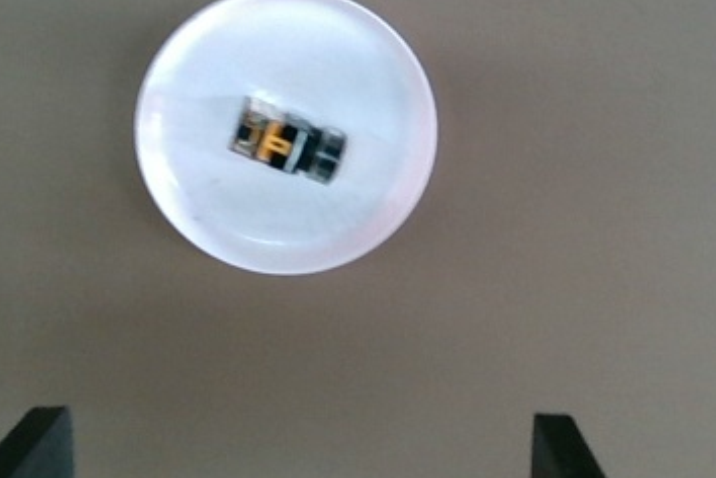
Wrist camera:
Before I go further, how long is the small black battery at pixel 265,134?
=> 6.6 cm, roughly.
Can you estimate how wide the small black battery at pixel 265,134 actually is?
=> I'd estimate 3.5 cm.
